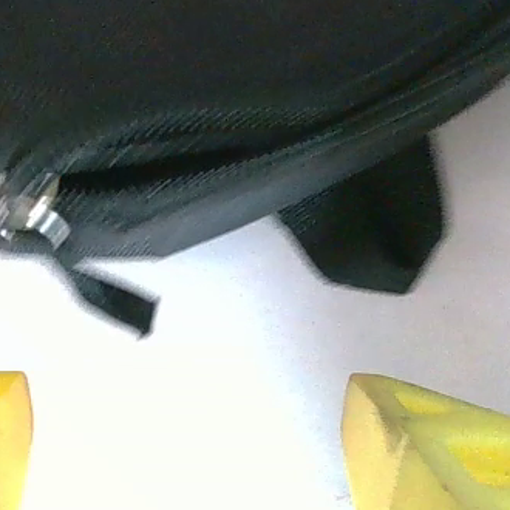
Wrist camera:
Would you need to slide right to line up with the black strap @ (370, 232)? yes
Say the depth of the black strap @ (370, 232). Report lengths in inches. 6.8
